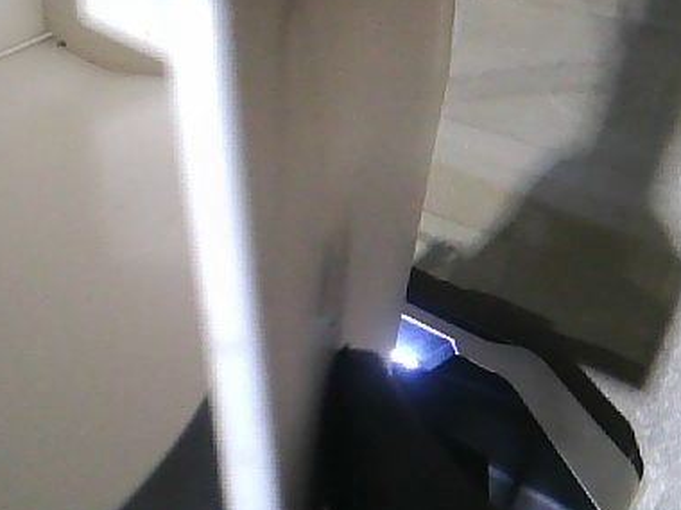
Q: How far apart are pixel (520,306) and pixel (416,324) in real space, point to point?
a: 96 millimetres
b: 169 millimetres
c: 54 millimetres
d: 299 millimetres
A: b
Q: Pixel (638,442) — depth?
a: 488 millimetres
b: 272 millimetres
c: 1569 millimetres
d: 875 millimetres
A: d
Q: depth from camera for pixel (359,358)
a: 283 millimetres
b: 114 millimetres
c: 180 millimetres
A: b
